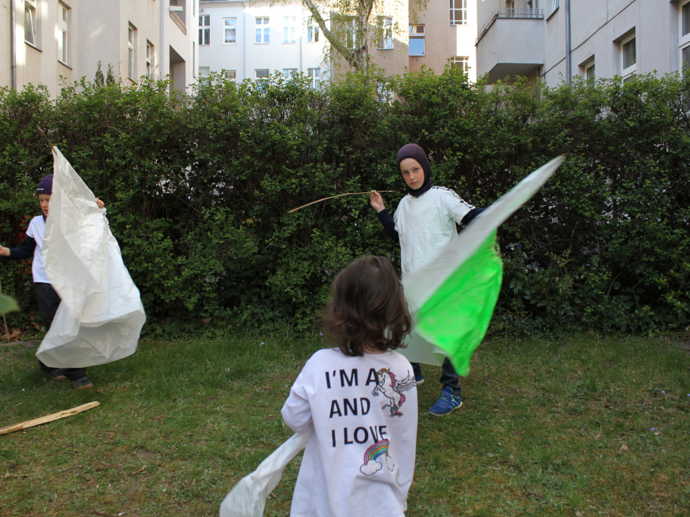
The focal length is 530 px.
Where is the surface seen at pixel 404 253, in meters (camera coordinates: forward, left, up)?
(3.87, -0.43, 0.03)

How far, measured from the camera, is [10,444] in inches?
134

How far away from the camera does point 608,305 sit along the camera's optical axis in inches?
223

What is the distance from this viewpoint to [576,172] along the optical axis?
5.56m

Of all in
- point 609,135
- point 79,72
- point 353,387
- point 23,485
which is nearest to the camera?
point 353,387

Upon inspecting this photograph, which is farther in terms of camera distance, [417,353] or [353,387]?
[417,353]

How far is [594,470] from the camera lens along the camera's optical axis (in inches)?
122

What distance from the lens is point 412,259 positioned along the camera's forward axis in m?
3.77

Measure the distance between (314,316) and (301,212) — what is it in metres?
1.12

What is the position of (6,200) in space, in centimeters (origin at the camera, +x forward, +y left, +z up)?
(578, 370, 63)

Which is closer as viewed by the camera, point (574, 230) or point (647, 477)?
point (647, 477)

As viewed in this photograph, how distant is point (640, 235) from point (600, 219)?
18.3 inches

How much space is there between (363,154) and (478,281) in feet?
11.0

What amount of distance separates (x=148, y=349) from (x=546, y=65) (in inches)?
495

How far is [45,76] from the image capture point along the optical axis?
12.9m

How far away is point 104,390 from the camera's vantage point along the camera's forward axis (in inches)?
171

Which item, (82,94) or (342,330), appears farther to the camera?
(82,94)

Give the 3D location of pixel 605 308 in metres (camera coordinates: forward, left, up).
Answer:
(5.65, -2.73, -0.52)

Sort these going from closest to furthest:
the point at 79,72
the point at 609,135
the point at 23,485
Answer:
the point at 23,485
the point at 609,135
the point at 79,72

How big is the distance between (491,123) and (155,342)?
4231 mm

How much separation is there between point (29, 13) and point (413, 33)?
1695 cm

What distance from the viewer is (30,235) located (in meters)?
4.36

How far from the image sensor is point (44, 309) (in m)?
4.36
